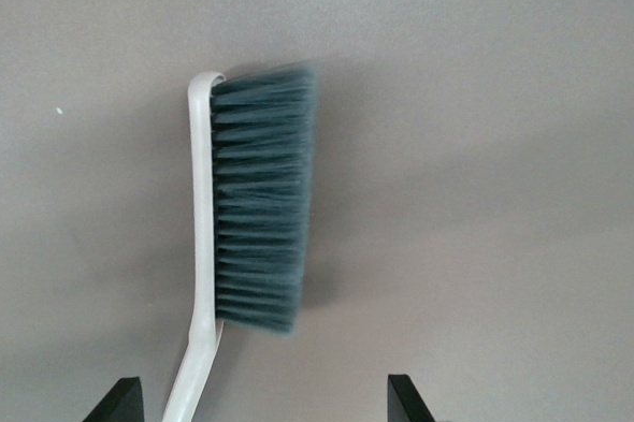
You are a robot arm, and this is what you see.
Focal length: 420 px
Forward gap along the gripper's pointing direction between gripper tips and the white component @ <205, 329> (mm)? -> approximately 79 millimetres
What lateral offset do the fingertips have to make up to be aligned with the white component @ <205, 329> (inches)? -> 1.5 inches left
